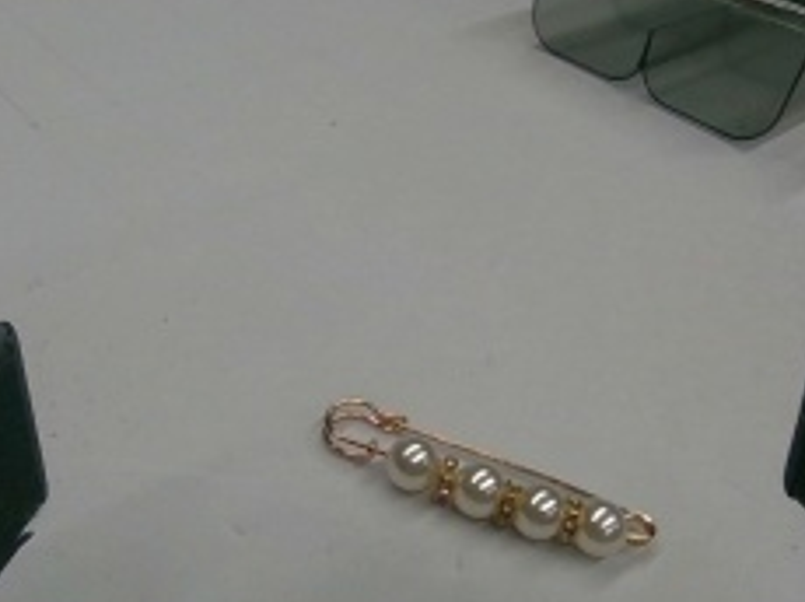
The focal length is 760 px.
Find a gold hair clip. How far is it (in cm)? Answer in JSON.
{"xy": [495, 491], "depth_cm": 15.9}
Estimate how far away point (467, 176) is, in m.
0.260
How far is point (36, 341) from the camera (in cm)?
18.9
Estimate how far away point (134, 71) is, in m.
0.294
